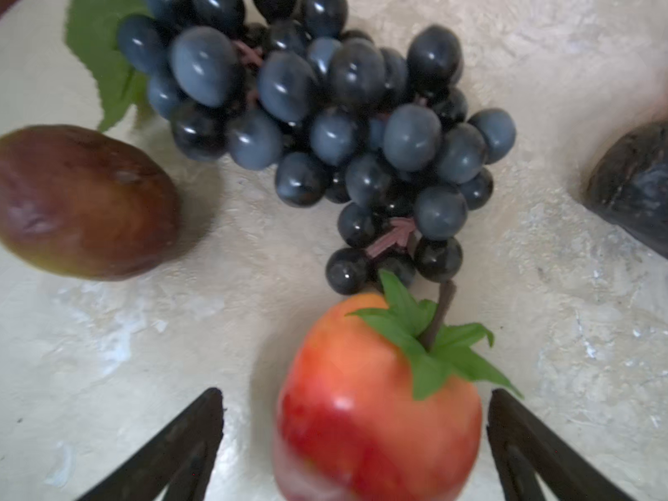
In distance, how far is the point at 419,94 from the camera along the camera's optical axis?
96 millimetres

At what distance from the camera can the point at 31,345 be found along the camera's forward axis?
0.125 metres

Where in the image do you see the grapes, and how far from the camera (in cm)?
[325,130], 8.9 cm

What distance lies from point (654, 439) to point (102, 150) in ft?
0.757

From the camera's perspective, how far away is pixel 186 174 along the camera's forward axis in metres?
0.135

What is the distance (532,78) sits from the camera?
5.35 inches

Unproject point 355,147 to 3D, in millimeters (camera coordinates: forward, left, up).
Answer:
(90, -7, 31)

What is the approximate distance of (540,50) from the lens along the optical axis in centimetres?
13.9

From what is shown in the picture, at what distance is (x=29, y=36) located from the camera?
152 mm

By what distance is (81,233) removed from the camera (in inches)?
3.45

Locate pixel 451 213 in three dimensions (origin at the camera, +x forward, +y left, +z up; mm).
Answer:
(91, -39, 11)

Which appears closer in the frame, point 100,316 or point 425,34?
point 425,34

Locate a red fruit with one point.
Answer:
[373,403]

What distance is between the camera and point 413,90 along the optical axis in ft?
0.312

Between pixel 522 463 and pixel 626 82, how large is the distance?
0.586 feet

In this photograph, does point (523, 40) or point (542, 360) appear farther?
point (523, 40)

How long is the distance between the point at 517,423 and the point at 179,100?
0.149 metres

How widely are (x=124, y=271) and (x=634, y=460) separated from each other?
0.206m
